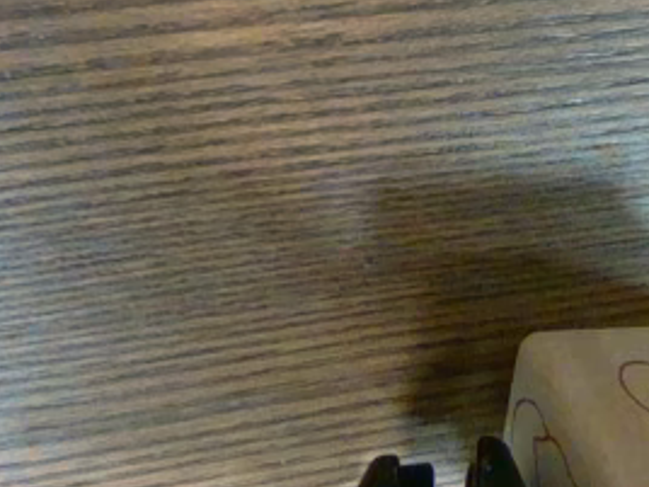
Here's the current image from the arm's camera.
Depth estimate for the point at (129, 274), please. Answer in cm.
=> Its depth is about 8.7cm.
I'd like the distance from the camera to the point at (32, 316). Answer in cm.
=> Close to 8.8cm.
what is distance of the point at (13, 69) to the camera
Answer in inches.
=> About 3.0in from the camera.
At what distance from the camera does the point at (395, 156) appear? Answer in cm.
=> Maybe 8.4cm.
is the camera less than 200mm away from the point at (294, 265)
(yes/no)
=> yes
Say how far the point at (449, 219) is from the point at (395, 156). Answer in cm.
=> It comes to 1.0cm.
